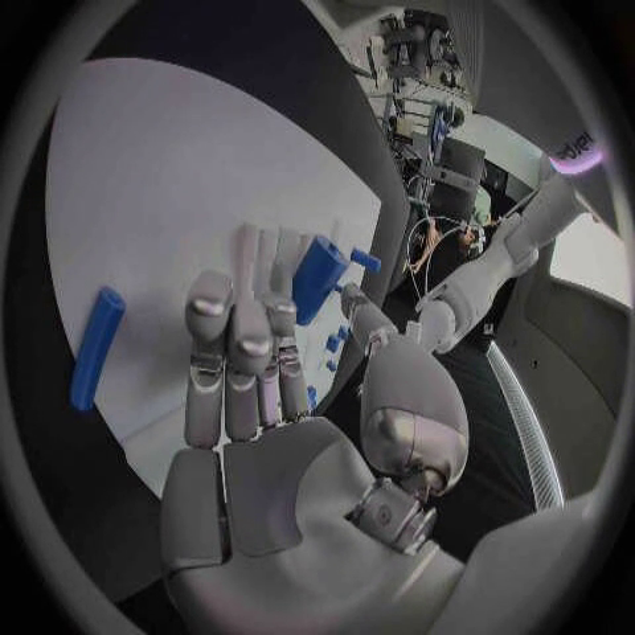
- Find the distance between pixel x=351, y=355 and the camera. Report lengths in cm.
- Close to 53.4 centimeters.
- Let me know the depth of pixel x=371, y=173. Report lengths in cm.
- About 22.6 centimeters.
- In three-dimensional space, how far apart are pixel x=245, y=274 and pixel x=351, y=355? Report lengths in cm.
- About 46.1 centimeters, straight-line.
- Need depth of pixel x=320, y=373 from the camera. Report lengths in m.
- 0.340 meters from the camera.
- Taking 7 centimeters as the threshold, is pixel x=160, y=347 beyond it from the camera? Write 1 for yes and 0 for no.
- 1
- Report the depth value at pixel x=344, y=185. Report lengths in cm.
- I'd estimate 18.1 centimeters.
